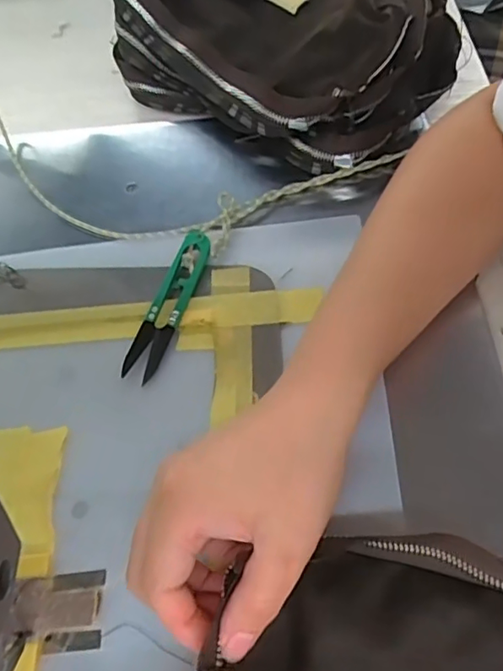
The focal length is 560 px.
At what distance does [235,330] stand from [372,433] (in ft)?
0.342

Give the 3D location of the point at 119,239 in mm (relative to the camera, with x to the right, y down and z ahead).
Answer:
(-89, -66, 394)

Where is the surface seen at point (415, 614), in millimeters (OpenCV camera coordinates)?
(70, 119, 233)

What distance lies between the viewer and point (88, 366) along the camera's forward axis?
34.4 centimetres

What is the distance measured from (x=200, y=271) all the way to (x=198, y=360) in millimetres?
63

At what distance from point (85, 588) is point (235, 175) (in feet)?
0.981

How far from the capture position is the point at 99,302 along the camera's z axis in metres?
0.369

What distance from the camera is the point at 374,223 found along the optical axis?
0.295 metres

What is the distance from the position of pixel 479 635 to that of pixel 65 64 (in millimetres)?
560

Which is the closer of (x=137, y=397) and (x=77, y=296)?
(x=137, y=397)

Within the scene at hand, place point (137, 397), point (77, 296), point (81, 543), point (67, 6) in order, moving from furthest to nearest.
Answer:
point (67, 6), point (77, 296), point (137, 397), point (81, 543)

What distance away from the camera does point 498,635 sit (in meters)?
0.227

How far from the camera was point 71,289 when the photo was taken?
1.234 feet

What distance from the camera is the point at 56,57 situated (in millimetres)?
548

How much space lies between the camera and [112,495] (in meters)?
0.303

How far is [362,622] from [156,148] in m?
0.358

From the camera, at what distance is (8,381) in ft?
1.142

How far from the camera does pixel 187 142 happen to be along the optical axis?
448 millimetres

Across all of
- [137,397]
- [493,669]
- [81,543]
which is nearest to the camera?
[493,669]

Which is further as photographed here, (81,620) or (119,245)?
(119,245)

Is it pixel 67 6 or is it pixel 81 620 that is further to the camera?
pixel 67 6

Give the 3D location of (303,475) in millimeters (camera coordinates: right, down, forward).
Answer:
(22, 59, 233)

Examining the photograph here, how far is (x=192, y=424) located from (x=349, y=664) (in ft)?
0.472
